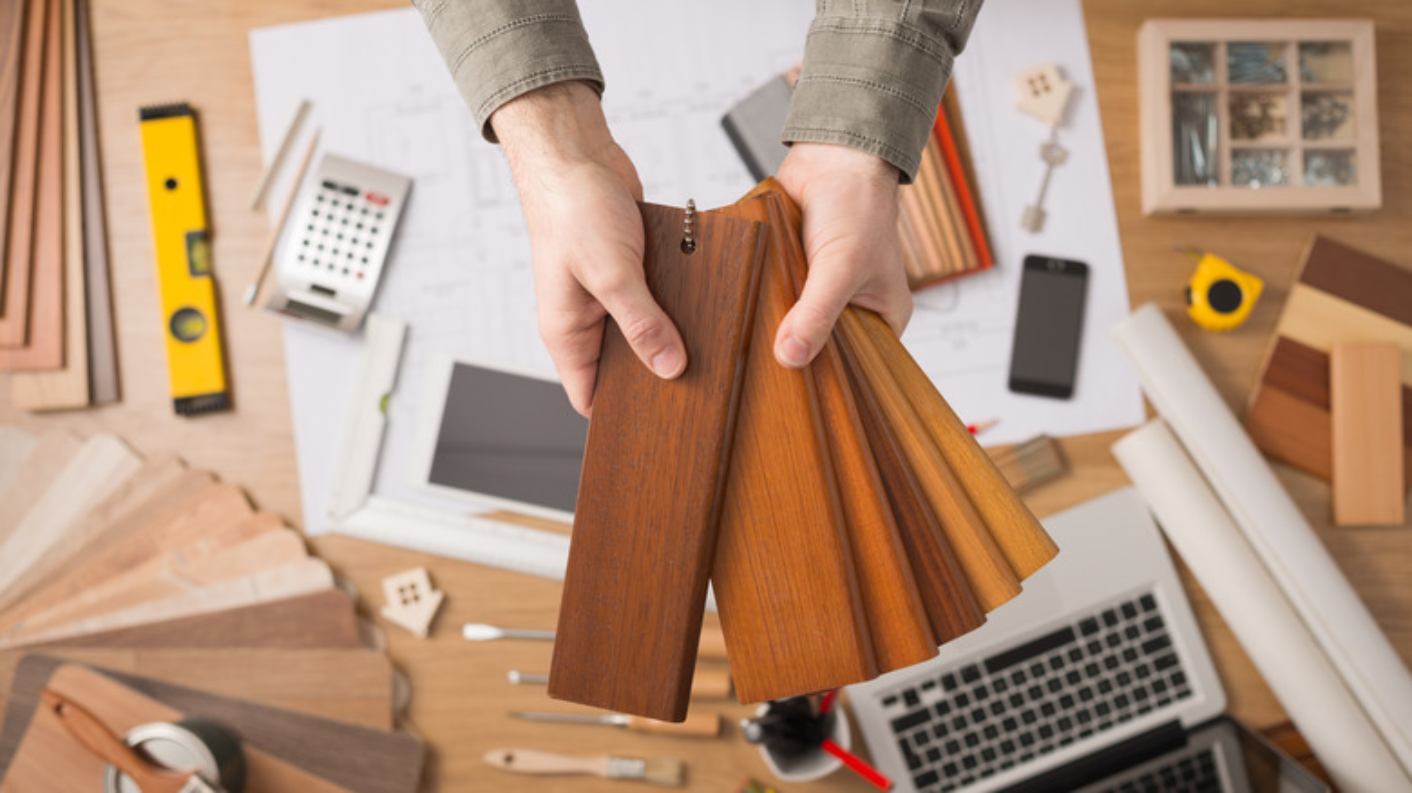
Width-wise, the wooden plank sample at (661, 480) comes in at 0.067 m.
At its longest, the calculator at (337, 243) measures roughly 0.127 m.
The real-world width of the calculator at (337, 243) is close to 0.077 m.
The width across the wooden box with compartments at (1259, 116) works out to 0.171 m.
The actual length of the wooden plank sample at (661, 480) is close to 0.242 m.
The actual length of the paintbrush at (591, 766) is close to 0.143 m.
